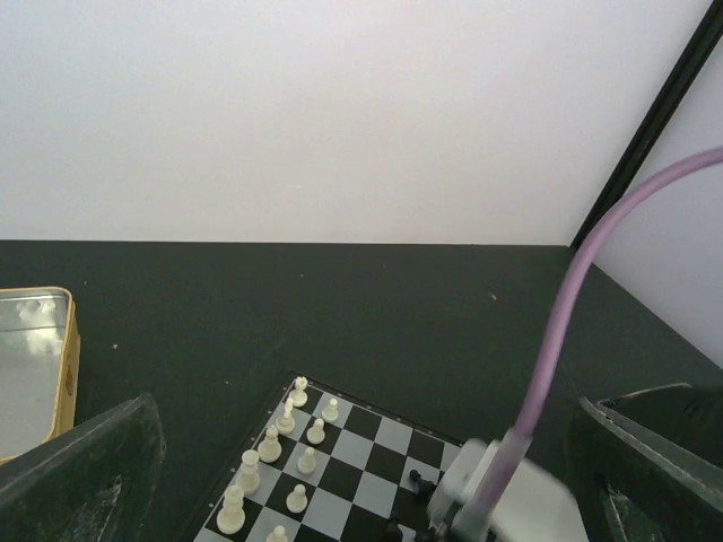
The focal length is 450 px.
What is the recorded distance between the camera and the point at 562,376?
570 mm

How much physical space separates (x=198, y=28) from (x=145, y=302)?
1.053 feet

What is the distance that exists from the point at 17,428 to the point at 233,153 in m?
0.397

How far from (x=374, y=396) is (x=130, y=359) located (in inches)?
9.86

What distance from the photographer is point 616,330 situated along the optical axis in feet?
2.258

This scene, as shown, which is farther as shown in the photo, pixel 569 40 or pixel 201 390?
pixel 569 40

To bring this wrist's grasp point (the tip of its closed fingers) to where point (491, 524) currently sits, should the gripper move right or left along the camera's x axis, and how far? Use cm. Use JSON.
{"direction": "right", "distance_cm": 5.5}

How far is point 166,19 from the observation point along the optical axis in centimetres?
48.8

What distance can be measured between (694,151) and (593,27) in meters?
0.290

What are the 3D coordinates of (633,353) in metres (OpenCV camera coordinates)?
(0.399, 0.118, 0.647)

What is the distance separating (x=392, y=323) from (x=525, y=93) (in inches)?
16.93

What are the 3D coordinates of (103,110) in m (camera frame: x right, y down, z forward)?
(-0.311, -0.197, 0.525)

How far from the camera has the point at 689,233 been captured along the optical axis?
0.762 m

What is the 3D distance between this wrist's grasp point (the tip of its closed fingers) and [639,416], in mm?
96

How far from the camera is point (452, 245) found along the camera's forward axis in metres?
0.791

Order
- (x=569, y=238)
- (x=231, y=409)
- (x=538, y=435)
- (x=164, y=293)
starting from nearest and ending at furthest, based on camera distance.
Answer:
1. (x=231, y=409)
2. (x=538, y=435)
3. (x=164, y=293)
4. (x=569, y=238)

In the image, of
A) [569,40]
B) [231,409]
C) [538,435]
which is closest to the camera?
[231,409]

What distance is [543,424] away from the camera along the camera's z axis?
0.495 m

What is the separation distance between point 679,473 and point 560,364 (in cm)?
57.8

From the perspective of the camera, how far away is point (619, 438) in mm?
75

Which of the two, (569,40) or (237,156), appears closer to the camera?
(237,156)

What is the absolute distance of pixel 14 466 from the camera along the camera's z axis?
2.45 inches

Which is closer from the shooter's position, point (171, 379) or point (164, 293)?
point (171, 379)

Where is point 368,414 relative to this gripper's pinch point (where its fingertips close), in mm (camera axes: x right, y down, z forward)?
(5, 105, 337)

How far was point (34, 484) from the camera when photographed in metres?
0.060

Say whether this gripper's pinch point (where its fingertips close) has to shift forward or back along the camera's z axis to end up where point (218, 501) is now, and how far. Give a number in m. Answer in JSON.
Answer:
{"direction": "forward", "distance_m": 0.237}

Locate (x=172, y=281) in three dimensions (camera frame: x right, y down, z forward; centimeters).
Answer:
(-23.8, 1.0, 55.0)
